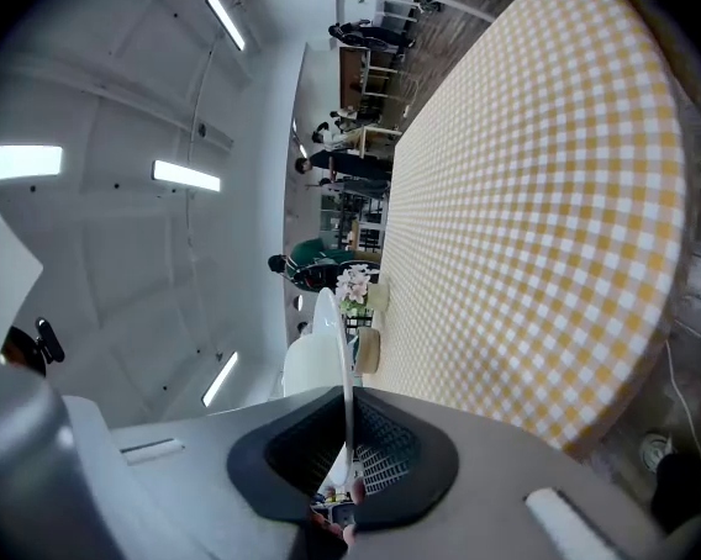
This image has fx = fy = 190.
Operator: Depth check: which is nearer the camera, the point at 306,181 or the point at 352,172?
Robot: point at 352,172
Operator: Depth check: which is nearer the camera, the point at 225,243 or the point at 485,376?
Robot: point at 485,376
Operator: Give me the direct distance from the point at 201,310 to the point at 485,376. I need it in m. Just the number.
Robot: 4.27
